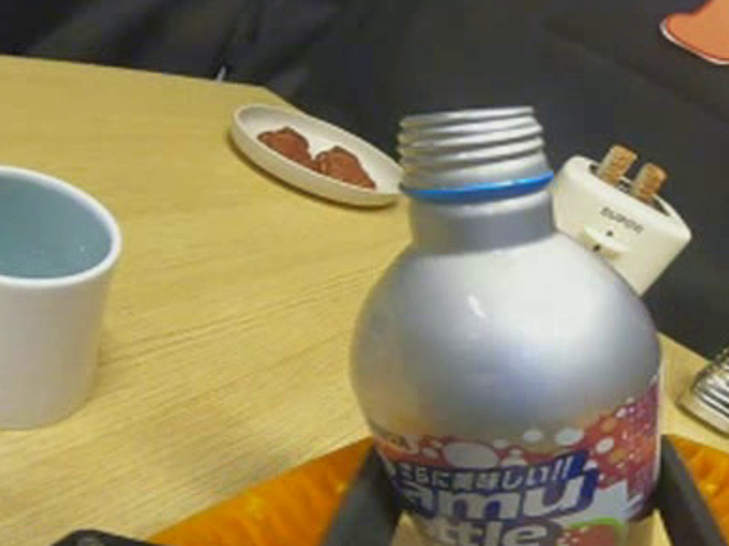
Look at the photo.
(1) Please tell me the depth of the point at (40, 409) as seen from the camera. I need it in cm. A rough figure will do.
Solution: about 21 centimetres
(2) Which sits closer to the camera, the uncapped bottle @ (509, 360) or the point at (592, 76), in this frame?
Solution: the uncapped bottle @ (509, 360)
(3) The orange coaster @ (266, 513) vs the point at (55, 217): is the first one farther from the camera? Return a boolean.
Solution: false
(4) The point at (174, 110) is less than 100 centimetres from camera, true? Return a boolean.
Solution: true
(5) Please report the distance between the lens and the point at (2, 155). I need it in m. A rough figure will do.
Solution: about 0.38 metres
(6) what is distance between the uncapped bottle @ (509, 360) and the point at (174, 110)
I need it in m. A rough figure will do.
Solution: about 0.61 metres
